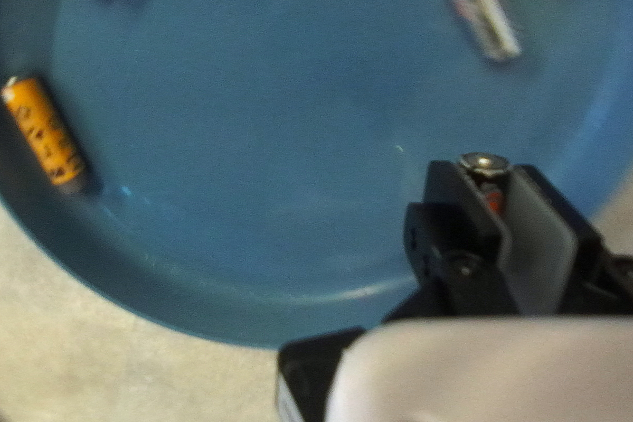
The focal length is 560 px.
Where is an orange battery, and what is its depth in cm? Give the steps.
Location: (23, 94)
Edges: (14, 78), (77, 190)
Apparent size = √((77 − 14)² + (190 − 78)²) = 129 px
Actual size ≈ 4.9 cm
Distance = focal length × actual size ÷ apparent size = 560 × 4.9 ÷ 129 = 21.3 cm
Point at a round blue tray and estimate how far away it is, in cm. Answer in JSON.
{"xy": [263, 68], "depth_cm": 21.2}
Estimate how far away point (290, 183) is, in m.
0.235
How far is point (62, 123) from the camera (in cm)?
22.4
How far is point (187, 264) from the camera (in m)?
0.255
